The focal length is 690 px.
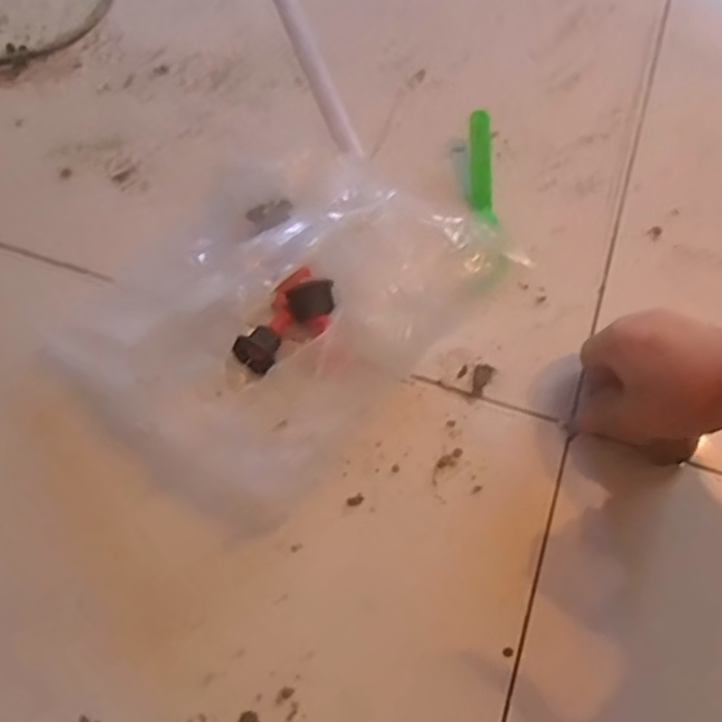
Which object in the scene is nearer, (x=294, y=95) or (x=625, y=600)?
(x=625, y=600)

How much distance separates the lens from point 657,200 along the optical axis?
0.497 metres

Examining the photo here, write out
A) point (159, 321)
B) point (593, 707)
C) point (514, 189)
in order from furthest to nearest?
1. point (514, 189)
2. point (159, 321)
3. point (593, 707)

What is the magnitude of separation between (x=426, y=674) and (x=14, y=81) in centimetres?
51.3

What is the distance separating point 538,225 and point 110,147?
0.319m

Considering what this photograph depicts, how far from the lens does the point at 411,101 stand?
53.0cm

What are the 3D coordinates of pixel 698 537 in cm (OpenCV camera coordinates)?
(20.7, 10.9, 42.1)

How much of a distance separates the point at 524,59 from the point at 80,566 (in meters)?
0.495

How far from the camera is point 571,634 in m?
0.403

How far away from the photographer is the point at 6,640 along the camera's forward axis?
0.398 metres

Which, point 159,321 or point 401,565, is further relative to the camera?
point 159,321

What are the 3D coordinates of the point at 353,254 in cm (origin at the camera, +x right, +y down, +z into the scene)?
(-0.5, -7.1, 45.5)

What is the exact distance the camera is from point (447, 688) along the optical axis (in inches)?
15.37

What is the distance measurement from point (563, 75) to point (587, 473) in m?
0.314

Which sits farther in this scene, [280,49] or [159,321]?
[280,49]

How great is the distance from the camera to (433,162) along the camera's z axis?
1.659 feet

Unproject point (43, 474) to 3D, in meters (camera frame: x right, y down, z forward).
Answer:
(-0.196, 0.070, 0.423)

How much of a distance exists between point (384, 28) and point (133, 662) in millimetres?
495

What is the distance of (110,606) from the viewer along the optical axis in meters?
0.407

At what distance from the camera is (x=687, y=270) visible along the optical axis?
48.1 cm

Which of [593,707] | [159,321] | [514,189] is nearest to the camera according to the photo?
[593,707]

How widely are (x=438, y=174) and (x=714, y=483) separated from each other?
278 mm

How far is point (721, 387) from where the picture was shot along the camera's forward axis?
344 millimetres
